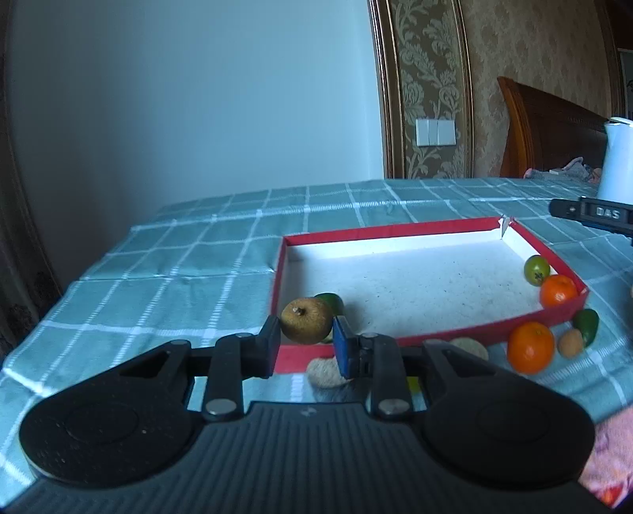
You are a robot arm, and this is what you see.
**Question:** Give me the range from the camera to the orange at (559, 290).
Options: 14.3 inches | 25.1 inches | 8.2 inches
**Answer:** 8.2 inches

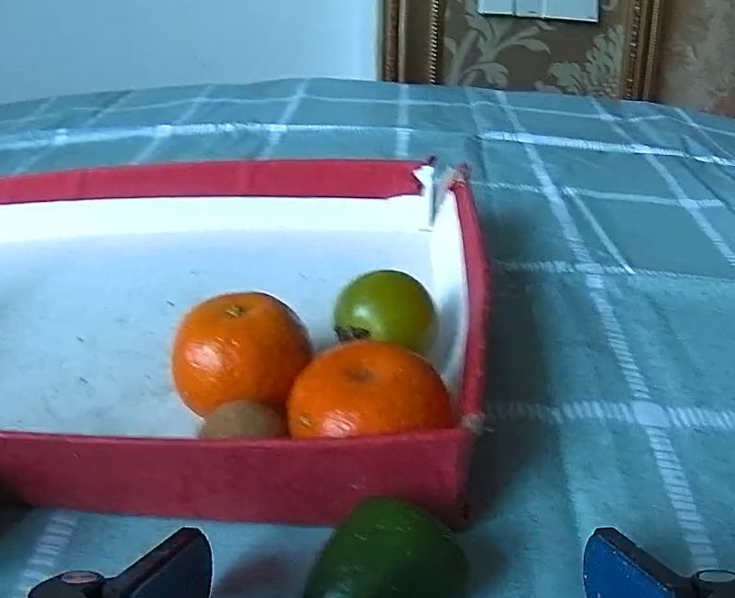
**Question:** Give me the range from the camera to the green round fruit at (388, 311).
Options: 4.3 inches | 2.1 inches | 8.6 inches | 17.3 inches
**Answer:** 8.6 inches

